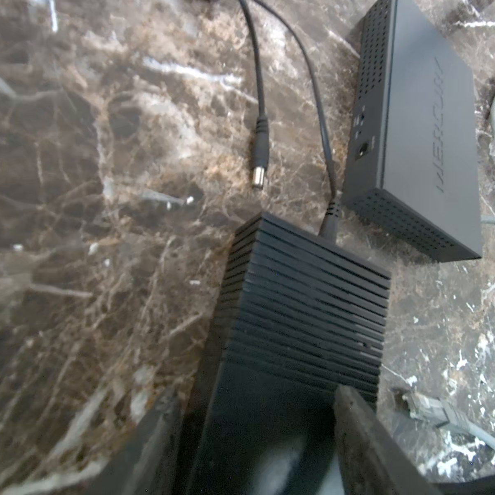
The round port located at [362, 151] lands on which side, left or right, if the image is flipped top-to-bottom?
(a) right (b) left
a
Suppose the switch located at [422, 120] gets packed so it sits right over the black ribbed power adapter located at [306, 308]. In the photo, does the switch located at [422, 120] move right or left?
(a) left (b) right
a
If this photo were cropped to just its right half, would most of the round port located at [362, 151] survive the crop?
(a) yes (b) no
a
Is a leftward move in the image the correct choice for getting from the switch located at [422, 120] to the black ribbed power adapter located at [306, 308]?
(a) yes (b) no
a
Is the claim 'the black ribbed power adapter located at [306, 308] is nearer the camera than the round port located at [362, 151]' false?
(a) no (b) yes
a
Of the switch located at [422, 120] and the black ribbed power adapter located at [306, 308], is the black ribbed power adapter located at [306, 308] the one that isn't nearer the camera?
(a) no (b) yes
a
